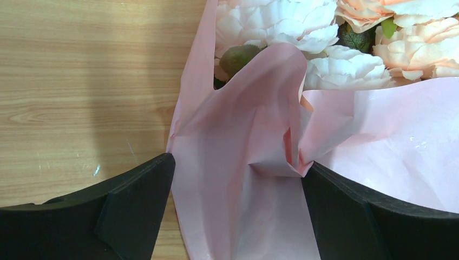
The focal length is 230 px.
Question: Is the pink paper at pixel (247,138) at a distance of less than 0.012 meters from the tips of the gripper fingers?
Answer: Nope

